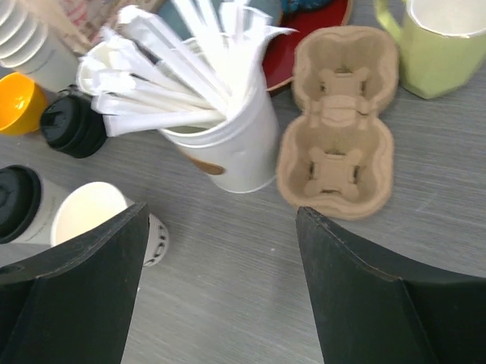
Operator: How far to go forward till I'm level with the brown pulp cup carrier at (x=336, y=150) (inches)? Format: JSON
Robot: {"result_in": 6}
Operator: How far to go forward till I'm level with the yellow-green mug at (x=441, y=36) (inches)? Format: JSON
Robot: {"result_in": 7}
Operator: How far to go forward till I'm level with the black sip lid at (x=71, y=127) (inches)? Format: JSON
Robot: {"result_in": 10}
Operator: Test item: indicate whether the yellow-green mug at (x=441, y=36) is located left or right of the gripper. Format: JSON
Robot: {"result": "right"}
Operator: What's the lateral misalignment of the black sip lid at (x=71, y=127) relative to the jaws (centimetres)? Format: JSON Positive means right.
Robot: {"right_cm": -22}
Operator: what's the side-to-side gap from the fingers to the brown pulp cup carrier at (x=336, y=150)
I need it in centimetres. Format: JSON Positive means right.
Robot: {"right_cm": 12}
